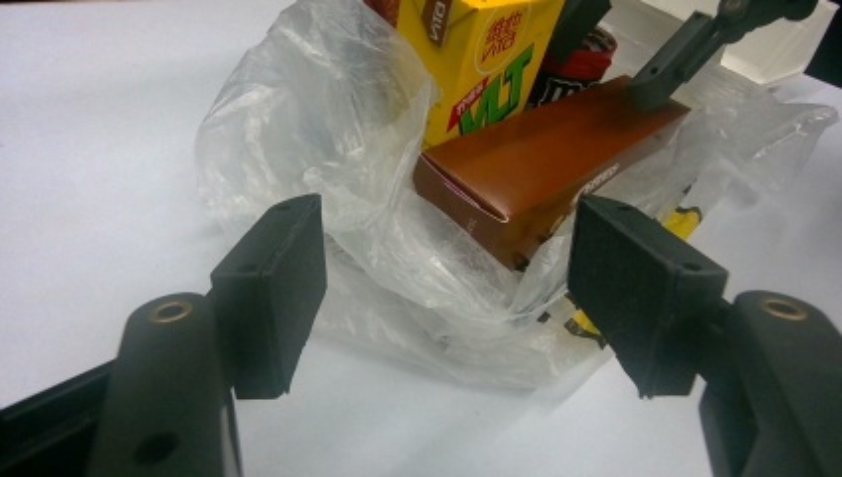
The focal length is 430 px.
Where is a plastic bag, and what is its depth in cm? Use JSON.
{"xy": [310, 128], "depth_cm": 19.5}
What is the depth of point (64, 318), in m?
0.16
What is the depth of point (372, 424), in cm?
15.3
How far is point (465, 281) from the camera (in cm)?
15.5
